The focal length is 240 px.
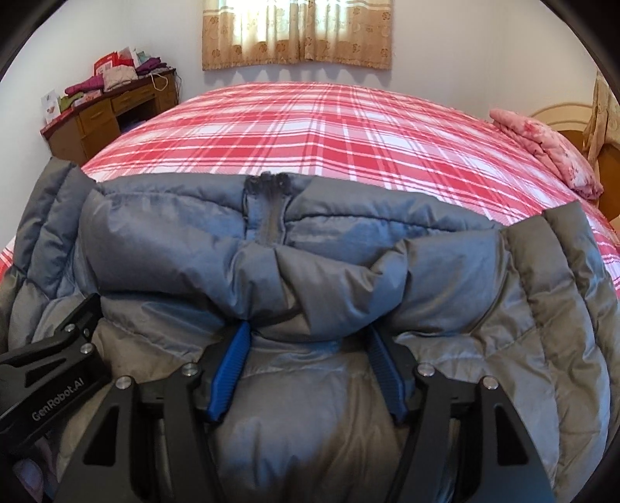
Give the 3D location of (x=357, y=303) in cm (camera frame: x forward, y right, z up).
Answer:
(8.9, 2.2, -1.6)

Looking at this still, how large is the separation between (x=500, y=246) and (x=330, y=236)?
102 mm

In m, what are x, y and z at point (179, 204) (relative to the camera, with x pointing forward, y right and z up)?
(0.112, -0.065, 0.031)

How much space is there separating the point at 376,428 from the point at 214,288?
0.082 meters

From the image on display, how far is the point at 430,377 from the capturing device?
65mm

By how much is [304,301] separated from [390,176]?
206mm

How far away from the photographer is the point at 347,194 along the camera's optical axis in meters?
0.110

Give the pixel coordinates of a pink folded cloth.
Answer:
(550, 151)

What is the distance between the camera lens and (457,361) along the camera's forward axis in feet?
0.283

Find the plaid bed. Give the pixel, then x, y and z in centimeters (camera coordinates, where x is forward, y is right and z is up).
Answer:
(329, 128), at (34.2, 4.7, 21.9)

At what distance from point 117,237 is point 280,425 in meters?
0.105

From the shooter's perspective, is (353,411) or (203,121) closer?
(353,411)

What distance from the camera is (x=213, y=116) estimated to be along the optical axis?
434mm

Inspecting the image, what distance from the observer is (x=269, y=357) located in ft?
0.310

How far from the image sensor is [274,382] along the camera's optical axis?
84mm

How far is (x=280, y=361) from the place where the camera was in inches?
3.66

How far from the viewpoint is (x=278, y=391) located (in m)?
0.080

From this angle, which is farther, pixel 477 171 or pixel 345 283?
pixel 477 171

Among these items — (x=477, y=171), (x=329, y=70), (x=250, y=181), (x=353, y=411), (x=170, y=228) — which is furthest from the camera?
(x=329, y=70)
